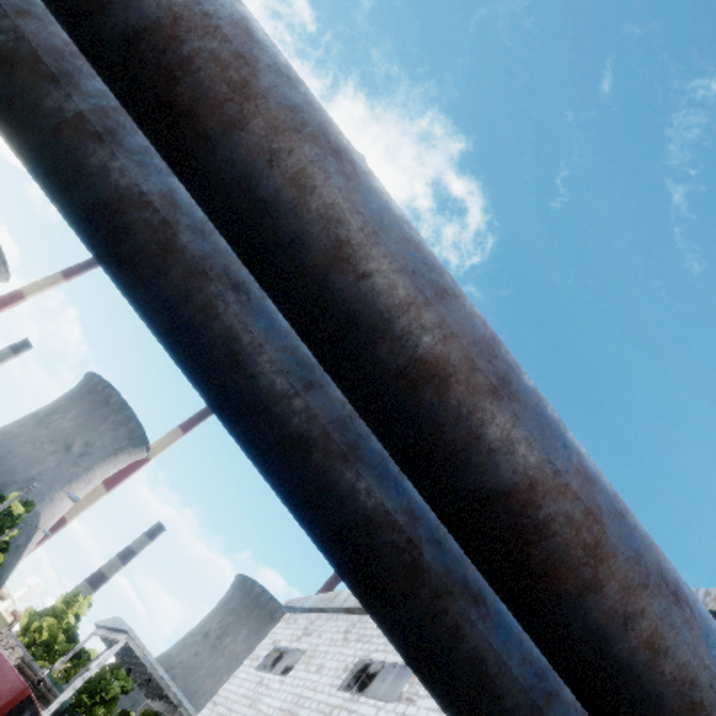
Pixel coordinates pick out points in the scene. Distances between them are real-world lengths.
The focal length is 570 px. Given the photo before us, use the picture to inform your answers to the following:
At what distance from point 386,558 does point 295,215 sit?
167 centimetres

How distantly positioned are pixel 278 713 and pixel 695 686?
1855cm

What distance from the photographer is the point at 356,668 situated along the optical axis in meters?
16.8

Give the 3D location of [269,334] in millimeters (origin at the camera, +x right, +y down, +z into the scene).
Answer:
(-416, -120, 2688)

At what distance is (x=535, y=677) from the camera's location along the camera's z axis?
280 cm

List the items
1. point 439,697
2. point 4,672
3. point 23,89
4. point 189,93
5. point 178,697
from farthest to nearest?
point 178,697, point 4,672, point 439,697, point 23,89, point 189,93

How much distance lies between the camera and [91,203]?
2591 mm

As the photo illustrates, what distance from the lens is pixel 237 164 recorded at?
5.88 feet

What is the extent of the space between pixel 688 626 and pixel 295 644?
21.4m

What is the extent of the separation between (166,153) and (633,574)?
211cm

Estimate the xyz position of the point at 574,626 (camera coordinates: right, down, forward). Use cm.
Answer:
(71, 87, 190)

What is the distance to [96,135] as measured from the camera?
2.59 meters

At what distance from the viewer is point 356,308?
1814mm

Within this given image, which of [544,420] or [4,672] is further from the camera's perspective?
[4,672]

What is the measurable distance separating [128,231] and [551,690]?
2.94 m

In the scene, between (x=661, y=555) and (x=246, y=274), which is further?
(x=246, y=274)

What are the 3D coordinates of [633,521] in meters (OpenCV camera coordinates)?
(0.96, 0.56, 2.00)

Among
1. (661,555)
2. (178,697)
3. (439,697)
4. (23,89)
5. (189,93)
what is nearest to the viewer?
(189,93)

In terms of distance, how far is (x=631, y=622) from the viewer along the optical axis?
1.87m

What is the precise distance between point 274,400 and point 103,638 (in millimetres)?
52476

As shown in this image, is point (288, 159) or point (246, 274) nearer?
point (288, 159)

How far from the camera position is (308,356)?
2.79 m

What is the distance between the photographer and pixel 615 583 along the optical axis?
6.13 ft
